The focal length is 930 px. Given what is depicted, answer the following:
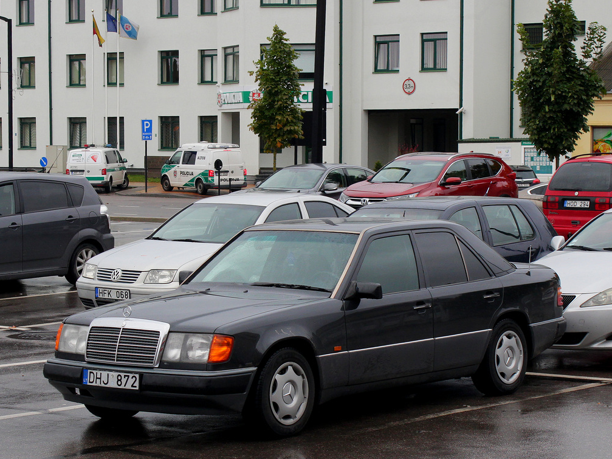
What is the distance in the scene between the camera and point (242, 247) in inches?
296

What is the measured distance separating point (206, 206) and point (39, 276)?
11.2ft

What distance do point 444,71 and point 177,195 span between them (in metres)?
13.8

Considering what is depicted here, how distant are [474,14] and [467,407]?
37.8 metres

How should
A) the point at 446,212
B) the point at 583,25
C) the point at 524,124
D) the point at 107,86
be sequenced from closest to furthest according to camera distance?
the point at 446,212
the point at 524,124
the point at 583,25
the point at 107,86

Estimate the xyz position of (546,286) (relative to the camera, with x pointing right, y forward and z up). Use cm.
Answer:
(210, 815, -49)

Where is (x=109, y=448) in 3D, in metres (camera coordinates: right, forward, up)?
(-1.27, 5.99, -1.42)

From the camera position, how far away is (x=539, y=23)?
4439 cm

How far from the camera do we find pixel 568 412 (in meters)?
7.12

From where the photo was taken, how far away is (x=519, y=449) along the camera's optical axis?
238 inches

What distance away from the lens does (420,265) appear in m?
7.25

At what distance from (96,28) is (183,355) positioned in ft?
155

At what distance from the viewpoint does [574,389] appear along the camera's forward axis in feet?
26.3

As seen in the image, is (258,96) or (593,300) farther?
(258,96)

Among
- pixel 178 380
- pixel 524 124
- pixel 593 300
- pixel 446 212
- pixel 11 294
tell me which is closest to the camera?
pixel 178 380

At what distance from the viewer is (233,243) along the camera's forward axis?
7.65m

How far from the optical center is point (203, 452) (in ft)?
19.4

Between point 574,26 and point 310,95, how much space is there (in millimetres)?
18540

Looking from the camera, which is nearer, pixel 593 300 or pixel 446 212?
pixel 593 300

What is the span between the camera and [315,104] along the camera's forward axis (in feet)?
63.4

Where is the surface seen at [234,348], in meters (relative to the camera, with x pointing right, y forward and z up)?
(-0.45, 5.91, -0.76)

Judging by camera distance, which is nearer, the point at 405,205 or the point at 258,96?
the point at 405,205

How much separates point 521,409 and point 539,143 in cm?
2180
